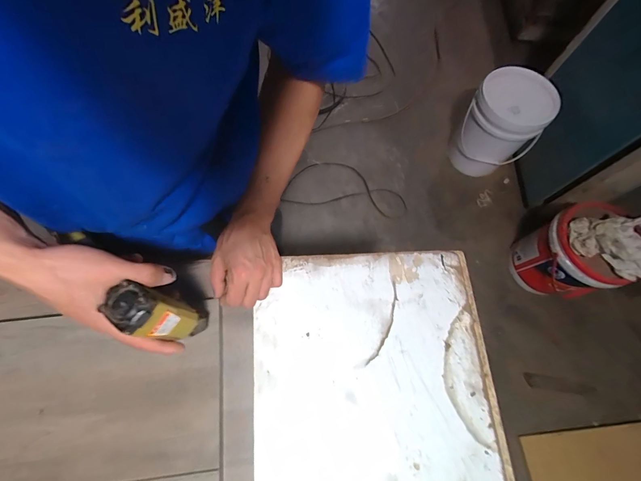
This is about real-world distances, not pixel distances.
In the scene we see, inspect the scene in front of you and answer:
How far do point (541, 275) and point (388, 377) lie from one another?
102.2cm

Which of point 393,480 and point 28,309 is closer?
point 393,480

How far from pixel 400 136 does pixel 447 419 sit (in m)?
1.411

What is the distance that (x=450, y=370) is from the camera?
43.6cm

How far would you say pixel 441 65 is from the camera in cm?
169.5

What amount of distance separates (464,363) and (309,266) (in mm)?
269

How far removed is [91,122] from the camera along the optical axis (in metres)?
0.234

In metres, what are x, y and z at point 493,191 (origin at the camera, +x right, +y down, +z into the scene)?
(0.812, -0.231, 1.419)

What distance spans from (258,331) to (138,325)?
0.195m

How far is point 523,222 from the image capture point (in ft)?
4.761

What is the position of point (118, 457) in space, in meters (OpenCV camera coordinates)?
(-0.245, 0.263, 0.367)

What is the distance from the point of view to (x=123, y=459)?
366 mm

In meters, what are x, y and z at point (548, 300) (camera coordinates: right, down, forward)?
(0.904, 0.237, 1.200)

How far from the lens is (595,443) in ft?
3.702

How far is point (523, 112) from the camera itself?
1.134 meters

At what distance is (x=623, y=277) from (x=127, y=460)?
1345mm

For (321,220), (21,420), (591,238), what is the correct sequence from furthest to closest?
(321,220)
(591,238)
(21,420)

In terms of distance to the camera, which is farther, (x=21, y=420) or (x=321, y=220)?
(x=321, y=220)

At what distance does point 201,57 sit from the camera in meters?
0.229

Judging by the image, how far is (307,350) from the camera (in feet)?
1.444

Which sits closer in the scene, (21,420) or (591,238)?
(21,420)

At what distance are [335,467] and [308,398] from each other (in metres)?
0.088

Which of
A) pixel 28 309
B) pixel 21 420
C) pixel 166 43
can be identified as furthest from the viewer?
pixel 28 309
